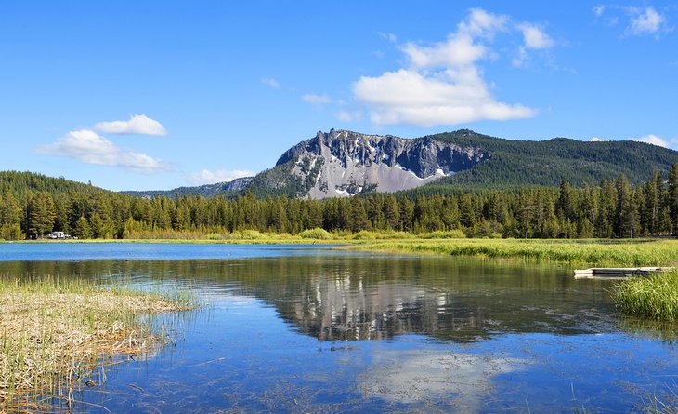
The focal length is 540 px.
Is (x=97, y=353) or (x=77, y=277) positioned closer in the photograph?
(x=97, y=353)

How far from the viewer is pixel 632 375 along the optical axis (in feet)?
53.5

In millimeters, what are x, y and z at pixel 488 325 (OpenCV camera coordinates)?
(6846, 5384, 24672)

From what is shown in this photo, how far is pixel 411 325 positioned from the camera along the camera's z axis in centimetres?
2455

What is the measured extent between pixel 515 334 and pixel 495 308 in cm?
712

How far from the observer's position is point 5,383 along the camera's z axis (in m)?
14.0

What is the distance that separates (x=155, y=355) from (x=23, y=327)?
443 cm

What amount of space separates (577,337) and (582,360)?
391 centimetres

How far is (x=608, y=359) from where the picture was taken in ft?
59.8

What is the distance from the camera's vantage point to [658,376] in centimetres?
1614

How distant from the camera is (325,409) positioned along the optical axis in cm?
1339

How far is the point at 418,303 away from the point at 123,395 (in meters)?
19.6

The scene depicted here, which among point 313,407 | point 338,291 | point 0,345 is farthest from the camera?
point 338,291

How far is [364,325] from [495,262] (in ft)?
145

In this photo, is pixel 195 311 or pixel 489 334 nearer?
pixel 489 334

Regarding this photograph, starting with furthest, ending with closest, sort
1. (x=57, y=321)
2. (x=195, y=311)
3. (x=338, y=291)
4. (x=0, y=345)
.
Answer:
(x=338, y=291)
(x=195, y=311)
(x=57, y=321)
(x=0, y=345)

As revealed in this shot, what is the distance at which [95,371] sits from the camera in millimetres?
16703

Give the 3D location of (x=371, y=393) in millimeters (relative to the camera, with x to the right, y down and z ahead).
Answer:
(872, 5055, 14711)

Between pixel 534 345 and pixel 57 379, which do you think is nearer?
pixel 57 379

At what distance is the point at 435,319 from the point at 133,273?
34283 mm

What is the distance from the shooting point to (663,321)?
25.0 meters

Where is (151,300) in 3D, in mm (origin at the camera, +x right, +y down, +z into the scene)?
(-10192, 5109, 29438)

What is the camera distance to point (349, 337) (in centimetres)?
2208
